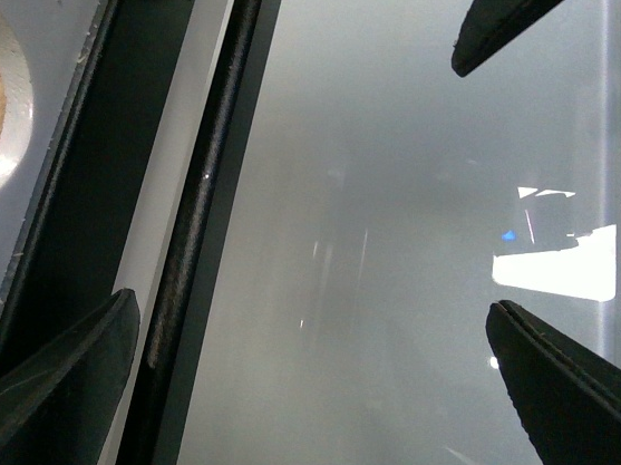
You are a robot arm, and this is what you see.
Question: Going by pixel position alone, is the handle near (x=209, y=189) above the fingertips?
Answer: yes

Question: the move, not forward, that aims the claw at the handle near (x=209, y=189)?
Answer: left: 21 millimetres, then up: 28 millimetres

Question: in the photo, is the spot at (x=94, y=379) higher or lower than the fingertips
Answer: lower

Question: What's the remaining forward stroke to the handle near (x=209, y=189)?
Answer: about 6 millimetres

